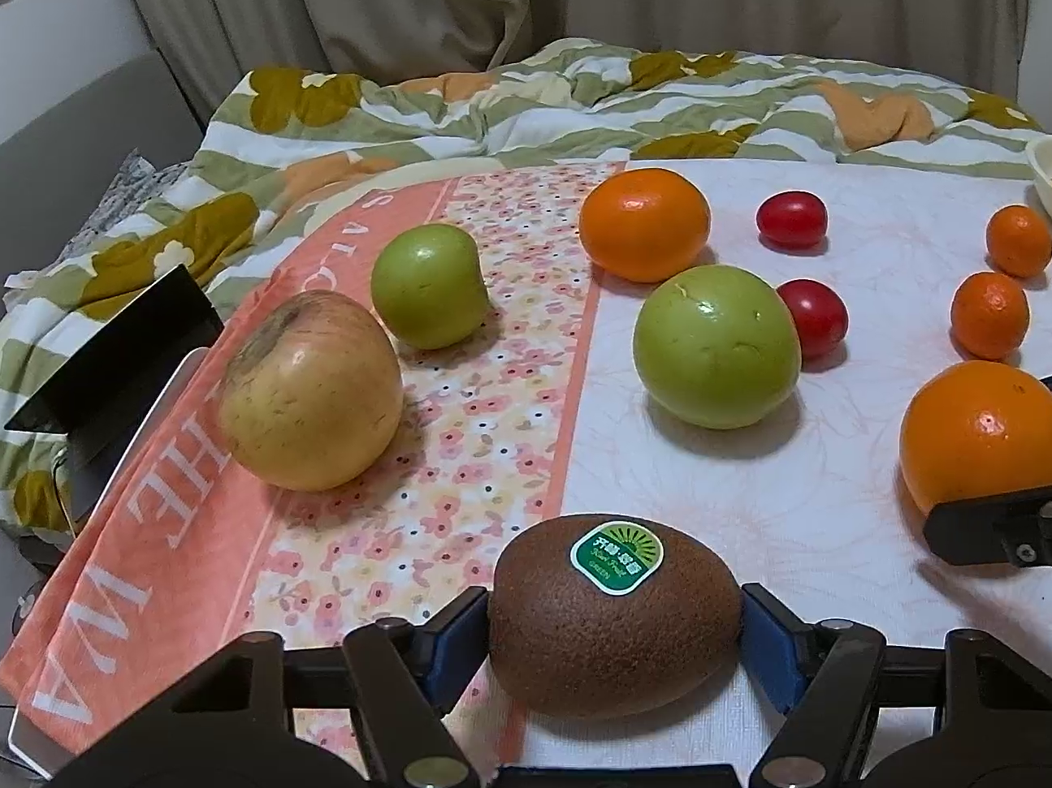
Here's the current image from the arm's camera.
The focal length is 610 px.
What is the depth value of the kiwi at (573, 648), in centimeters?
Approximately 12.4 cm.
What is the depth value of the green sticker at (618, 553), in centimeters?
Approximately 13.4 cm.
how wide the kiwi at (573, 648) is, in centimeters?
Approximately 5.8 cm.
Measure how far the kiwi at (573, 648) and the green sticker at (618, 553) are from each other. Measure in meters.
Approximately 0.023 m.
